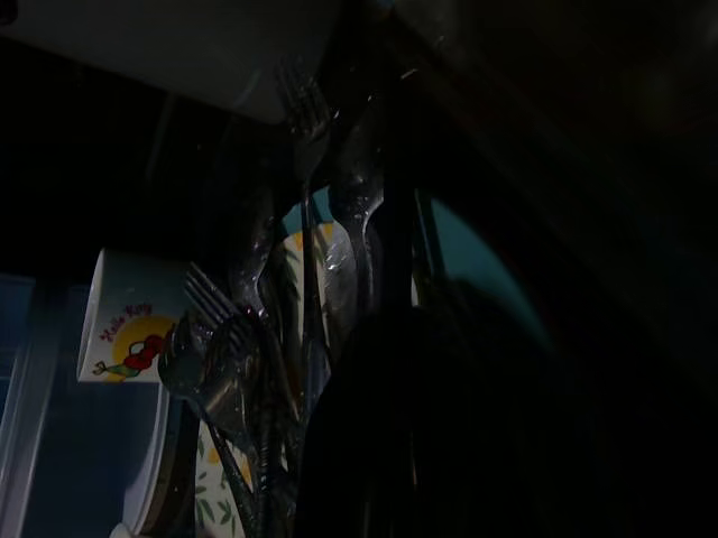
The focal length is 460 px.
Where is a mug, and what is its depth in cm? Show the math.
Pixel: (136, 302)
Endpoints: (123, 381), (145, 257)
Size in the image = √((145 - 123)² + (381 - 257)²) = 126 px
True size ≈ 7.8 cm
Distance = focal length · true size / size in the image = 460 · 7.8 / 126 = 28.5 cm
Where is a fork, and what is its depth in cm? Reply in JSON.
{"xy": [305, 111], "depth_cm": 17.0}
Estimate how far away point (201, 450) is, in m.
0.238
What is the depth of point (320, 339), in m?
0.123
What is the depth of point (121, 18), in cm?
21.0
